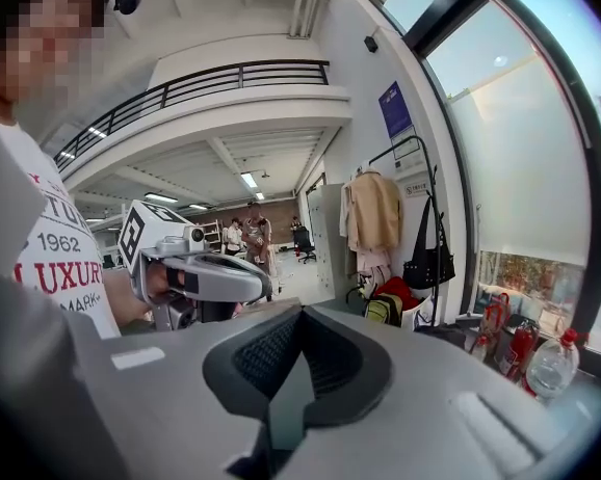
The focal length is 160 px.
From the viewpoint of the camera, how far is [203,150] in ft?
7.96

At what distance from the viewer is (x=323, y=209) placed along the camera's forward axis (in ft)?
7.64

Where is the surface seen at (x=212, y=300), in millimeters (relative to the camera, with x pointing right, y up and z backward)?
(-82, -58, -134)

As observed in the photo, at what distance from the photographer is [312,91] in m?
1.56

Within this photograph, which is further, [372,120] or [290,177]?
[290,177]

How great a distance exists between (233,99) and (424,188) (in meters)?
2.31

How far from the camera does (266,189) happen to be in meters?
5.38

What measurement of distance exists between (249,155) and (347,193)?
2.67 m

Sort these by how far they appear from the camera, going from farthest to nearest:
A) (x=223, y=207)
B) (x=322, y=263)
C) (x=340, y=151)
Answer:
1. (x=223, y=207)
2. (x=322, y=263)
3. (x=340, y=151)

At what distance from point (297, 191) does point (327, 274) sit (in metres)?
3.63

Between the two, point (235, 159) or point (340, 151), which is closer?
point (340, 151)

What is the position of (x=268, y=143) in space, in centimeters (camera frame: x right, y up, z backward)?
(-63.9, 186.8, -272.9)

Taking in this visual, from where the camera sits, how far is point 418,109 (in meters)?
0.78

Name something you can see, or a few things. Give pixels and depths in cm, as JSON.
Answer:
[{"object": "handbag", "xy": [428, 264], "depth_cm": 83.7}]

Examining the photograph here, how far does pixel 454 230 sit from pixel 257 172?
3.69 m

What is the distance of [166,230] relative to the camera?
0.16 m

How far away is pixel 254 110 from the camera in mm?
1581

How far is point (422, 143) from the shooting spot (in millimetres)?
731
